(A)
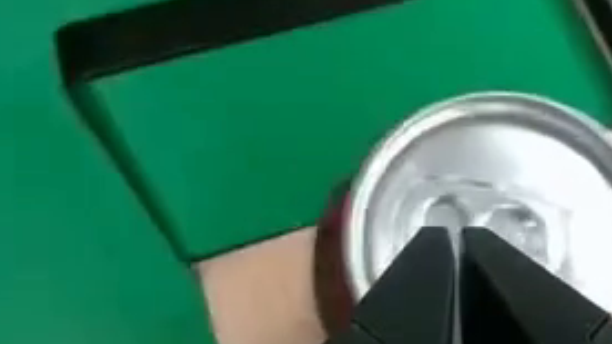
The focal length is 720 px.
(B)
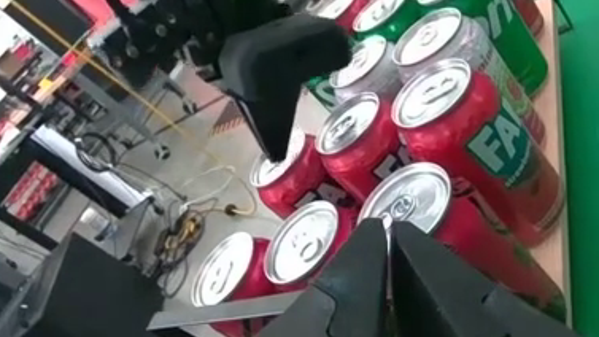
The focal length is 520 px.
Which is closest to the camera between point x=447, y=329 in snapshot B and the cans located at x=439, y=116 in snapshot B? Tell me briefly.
Going with point x=447, y=329 in snapshot B.
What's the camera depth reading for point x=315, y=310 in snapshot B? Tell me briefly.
Approximately 67 mm.
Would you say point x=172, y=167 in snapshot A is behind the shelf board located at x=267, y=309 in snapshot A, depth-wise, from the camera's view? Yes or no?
yes
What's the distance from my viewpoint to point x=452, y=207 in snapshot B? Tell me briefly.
Looks like 237 mm.
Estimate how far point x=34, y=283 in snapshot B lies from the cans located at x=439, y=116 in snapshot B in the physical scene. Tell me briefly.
The distance is about 2541 mm.
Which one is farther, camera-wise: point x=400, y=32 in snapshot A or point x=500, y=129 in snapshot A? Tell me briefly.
point x=400, y=32 in snapshot A
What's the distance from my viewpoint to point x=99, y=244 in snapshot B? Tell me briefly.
The camera is 3487 mm from point x=99, y=244 in snapshot B.
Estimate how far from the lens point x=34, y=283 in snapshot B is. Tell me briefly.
It's 2415 mm away.
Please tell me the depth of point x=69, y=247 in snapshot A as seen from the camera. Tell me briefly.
Looks like 294 mm.
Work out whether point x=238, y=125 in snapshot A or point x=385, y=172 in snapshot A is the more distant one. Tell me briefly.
I'd go with point x=238, y=125 in snapshot A.
